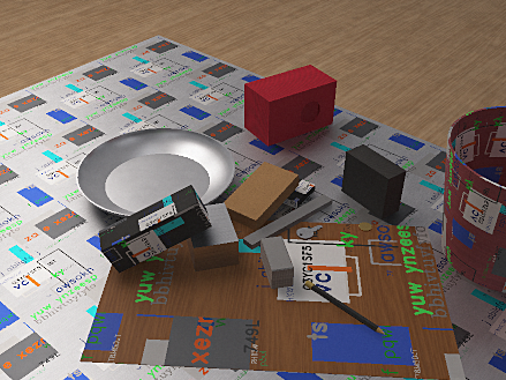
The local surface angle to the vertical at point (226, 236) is 89 degrees.
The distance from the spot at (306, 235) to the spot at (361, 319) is 17.0 cm.
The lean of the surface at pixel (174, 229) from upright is 0 degrees.
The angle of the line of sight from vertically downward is 54 degrees.
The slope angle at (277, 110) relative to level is 90 degrees.
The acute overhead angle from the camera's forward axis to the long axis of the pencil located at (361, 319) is 46 degrees.
